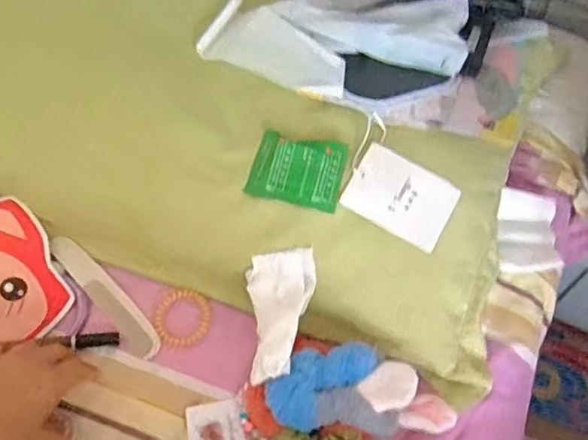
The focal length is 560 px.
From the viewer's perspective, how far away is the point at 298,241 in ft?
1.66

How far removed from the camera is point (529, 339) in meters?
0.55

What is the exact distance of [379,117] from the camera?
0.53 m

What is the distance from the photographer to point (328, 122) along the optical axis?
1.750ft

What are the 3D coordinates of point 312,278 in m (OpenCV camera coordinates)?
(0.016, 0.051, 0.495)

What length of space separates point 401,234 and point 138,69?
1.022 feet

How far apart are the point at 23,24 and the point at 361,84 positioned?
1.126 ft

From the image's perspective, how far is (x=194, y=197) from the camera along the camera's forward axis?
20.97 inches

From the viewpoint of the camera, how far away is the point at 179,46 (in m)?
0.58

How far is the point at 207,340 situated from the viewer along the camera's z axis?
52.5 cm

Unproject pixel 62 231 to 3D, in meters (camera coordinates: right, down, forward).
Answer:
(-0.227, 0.011, 0.552)

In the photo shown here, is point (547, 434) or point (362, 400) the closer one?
point (362, 400)

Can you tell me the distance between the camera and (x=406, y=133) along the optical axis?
52.1 centimetres

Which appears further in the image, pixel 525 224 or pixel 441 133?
pixel 525 224

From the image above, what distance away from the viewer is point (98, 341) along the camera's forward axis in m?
0.51

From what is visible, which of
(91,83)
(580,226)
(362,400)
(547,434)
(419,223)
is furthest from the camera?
(547,434)

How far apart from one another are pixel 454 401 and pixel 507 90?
0.30 meters

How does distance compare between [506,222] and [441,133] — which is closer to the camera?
[441,133]

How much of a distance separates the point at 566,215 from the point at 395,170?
0.25m

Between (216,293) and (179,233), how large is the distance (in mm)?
67

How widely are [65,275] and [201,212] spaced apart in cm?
14.8

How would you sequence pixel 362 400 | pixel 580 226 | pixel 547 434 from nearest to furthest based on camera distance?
pixel 362 400
pixel 580 226
pixel 547 434

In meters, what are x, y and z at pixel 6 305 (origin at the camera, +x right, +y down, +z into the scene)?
(-0.259, 0.077, 0.506)
